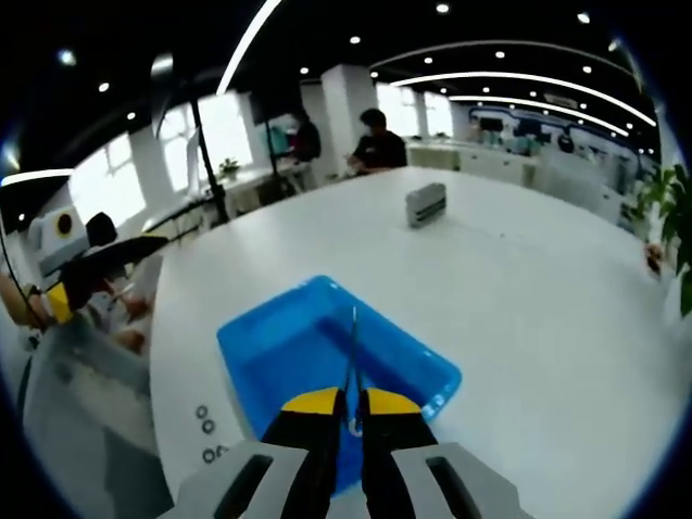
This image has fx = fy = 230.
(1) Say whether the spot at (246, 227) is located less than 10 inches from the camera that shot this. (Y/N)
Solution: N.
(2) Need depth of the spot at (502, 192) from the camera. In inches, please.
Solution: Its depth is about 24.4 inches.
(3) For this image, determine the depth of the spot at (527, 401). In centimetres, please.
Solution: Maybe 12.0 centimetres.
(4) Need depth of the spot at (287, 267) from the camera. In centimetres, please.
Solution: That's 36.8 centimetres.
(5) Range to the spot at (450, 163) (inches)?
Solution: Maybe 100.9 inches.
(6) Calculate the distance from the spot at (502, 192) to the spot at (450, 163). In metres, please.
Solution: 2.337 metres
